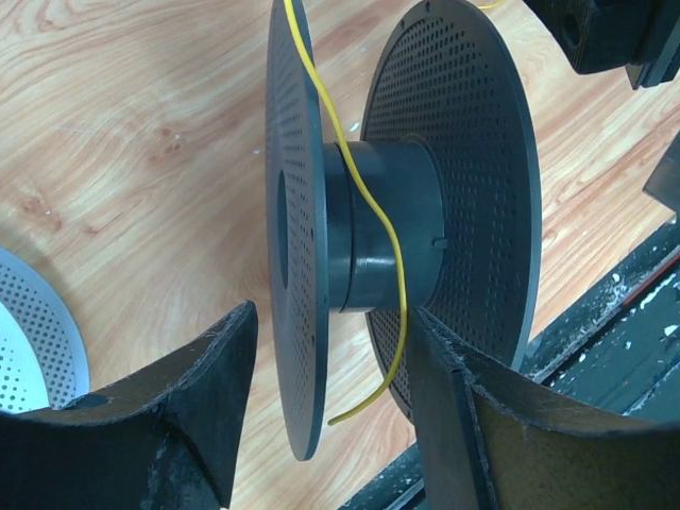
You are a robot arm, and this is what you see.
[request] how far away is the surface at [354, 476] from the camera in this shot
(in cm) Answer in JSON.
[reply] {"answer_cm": 33.0}
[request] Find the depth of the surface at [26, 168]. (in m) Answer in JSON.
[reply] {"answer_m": 0.276}
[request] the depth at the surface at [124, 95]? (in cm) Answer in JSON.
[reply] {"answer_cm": 28.7}
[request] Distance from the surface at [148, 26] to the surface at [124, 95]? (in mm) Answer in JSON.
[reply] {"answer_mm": 46}
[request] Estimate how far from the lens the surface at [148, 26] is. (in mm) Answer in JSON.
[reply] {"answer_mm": 288}
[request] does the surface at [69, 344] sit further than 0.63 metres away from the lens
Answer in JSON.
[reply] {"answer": false}
